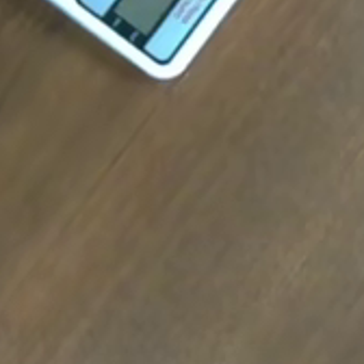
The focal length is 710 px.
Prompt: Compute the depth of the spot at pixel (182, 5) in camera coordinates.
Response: ~0.342 m

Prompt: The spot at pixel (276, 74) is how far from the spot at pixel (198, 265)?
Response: ~0.104 m

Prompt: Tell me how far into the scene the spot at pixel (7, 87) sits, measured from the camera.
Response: ~0.361 m

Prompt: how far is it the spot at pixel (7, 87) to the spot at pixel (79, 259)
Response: ~0.093 m

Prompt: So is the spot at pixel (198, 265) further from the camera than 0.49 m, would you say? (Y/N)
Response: N

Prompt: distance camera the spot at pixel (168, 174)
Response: ~0.356 m

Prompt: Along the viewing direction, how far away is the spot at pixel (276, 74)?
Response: ~0.356 m

